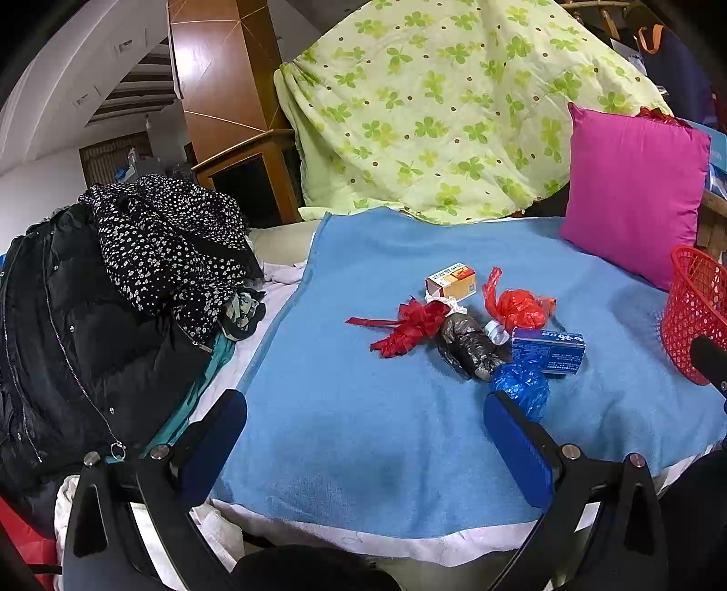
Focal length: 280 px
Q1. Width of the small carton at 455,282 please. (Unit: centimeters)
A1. 6.2

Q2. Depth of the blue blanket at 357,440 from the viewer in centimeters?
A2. 31.1

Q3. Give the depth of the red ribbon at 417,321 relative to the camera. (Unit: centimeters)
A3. 39.0

